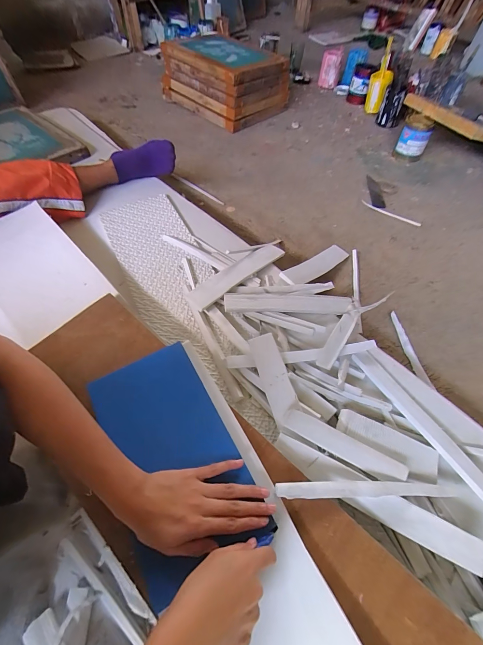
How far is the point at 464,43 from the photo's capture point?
1.848 metres

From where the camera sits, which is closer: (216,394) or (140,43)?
(216,394)

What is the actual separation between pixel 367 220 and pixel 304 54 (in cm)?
151.4

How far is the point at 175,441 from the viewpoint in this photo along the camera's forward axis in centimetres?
38.3

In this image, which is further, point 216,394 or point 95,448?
point 216,394

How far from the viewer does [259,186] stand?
1.018 metres

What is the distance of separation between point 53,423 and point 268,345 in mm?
330

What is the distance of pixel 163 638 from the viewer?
0.212 meters

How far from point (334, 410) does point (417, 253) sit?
635 mm

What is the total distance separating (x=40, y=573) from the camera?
36.5 cm

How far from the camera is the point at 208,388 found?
0.438m

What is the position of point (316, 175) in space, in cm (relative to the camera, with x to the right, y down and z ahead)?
(28.6, -56.3, 108.6)

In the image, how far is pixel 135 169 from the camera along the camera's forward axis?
86.7 cm

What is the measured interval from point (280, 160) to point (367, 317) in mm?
796

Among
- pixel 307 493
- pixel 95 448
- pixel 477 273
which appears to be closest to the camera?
pixel 95 448

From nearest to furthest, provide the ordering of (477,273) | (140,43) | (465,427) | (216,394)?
(216,394), (465,427), (477,273), (140,43)

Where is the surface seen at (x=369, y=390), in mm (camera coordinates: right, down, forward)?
(234, 125, 520)

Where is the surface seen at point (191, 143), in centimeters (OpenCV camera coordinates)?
(-21.7, -76.6, 121.8)

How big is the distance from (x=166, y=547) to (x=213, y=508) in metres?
0.060

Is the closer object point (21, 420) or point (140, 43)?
point (21, 420)

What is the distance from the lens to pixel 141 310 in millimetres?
605

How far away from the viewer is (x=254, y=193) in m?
0.997

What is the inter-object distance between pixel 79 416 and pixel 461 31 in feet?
9.757
